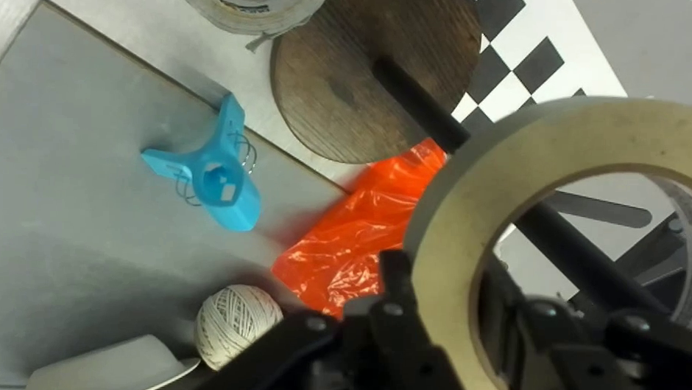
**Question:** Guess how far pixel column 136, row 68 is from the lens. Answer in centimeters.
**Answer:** 36.3 centimeters

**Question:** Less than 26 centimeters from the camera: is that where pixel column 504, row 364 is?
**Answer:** Yes

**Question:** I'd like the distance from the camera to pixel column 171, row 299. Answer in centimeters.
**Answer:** 49.6 centimeters

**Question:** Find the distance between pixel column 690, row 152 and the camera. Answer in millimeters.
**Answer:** 145 millimeters

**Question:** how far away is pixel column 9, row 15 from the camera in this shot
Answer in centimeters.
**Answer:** 32.3 centimeters

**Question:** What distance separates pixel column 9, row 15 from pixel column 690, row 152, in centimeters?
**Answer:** 35.5 centimeters

